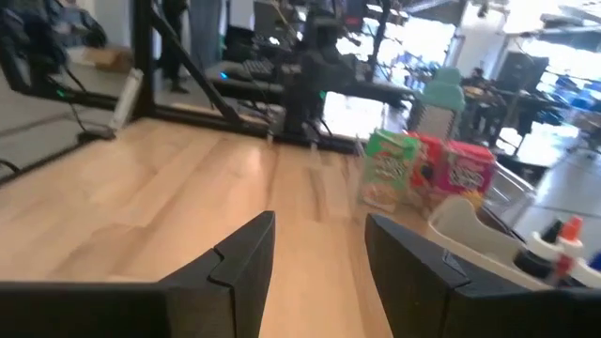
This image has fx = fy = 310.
<question>Break down the path from the hand to the red cap into its three gripper-frame parts.
a. 0.27 m left, 0.11 m down, 0.17 m forward
b. 0.27 m right, 0.11 m up, 0.17 m forward
c. 0.27 m right, 0.11 m down, 0.17 m forward
d. 0.27 m left, 0.11 m up, 0.17 m forward</question>
<answer>c</answer>
